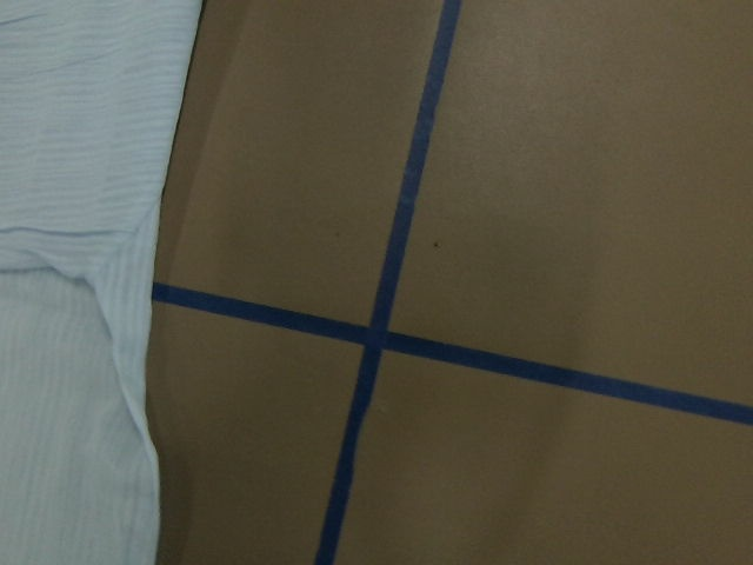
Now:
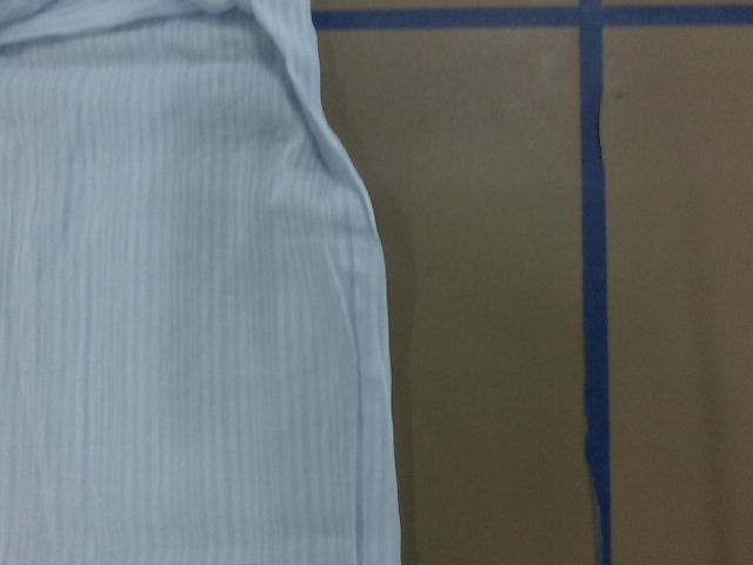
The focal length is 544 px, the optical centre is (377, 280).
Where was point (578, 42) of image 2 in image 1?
[359, 359]
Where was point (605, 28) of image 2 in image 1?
[384, 350]
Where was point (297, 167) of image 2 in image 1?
[108, 429]
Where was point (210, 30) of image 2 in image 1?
[63, 288]
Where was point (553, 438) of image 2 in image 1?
out of view
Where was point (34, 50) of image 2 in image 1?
out of view
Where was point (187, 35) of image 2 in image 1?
[45, 286]
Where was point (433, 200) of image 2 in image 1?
[215, 471]
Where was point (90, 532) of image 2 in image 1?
out of view
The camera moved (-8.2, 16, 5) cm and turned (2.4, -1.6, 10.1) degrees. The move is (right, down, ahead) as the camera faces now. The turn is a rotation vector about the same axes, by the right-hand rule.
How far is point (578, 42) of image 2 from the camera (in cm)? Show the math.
In image 1: (359, 359)
Lens distortion: small
Corrected for the turn = (359, 359) rotated by (-2.4, 1.6, -10.1) degrees = (390, 383)
Parallax in y = 383 - 42 = 341 px
Pixels from centre = 383 - 280 = 103 px
Depth = (focal length * move down - pixels from centre * move ahead) / parallax = (544 * 16 - 103 * 5) / 341 = (8704 - 515) / 341 = 8189 / 341 = 24.0 cm
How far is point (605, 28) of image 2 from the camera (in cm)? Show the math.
In image 1: (384, 350)
Lens distortion: small
Corrected for the turn = (384, 350) rotated by (-2.4, 1.6, -10.1) degrees = (413, 370)
Parallax in y = 370 - 28 = 342 px
Pixels from centre = 370 - 280 = 90 px
Depth = (focal length * move down - pixels from centre * move ahead) / parallax = (544 * 16 - 90 * 5) / 342 = (8704 - 450) / 342 = 8254 / 342 = 24.1 cm
